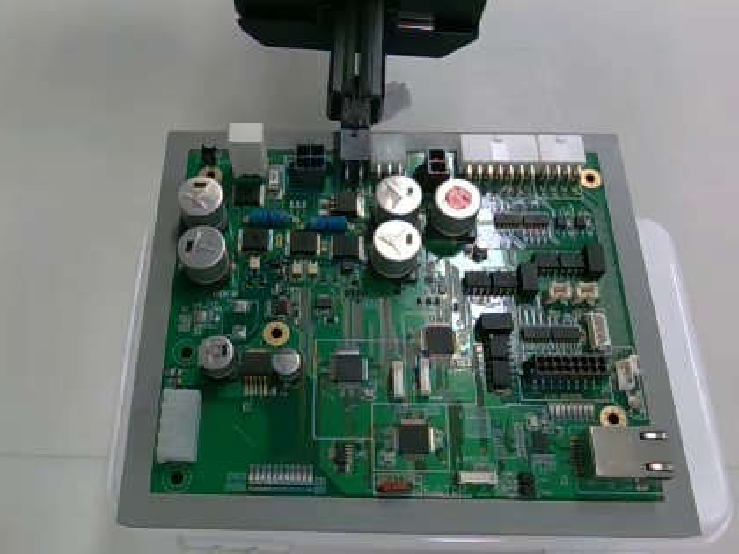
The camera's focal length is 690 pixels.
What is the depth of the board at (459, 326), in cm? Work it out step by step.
True span ≈ 17.0 cm
Edge pixels: (169, 323), (630, 329)
Apparent span = √((630 - 169)² + (329 - 323)²) = 461 px
Distance from the camera = focal length · true span / apparent span = 690 · 17.0 / 461 = 25.4 cm
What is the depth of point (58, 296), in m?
0.437
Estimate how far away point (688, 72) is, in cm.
51.0
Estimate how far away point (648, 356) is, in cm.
24.7
